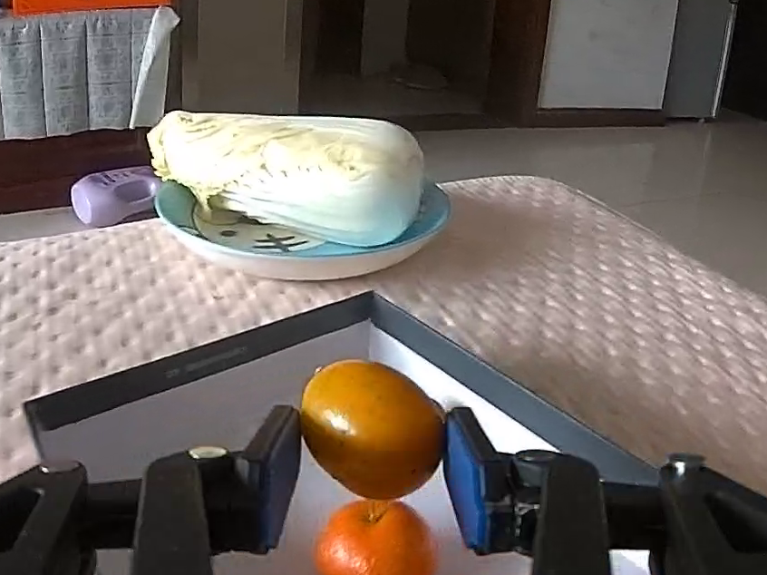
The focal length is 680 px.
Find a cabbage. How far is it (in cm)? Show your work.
Location: (346, 180)
Edges: (282, 225), (288, 117)
Apparent size = sqrt((288 - 282)^2 + (225 - 117)^2) = 108 px
Real size ≈ 7.3 cm
Depth = focal length * real size / apparent size = 680 * 7.3 / 108 = 46.0 cm
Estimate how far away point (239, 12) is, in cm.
198.3
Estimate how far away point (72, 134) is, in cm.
155.9
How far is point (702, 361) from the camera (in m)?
0.36
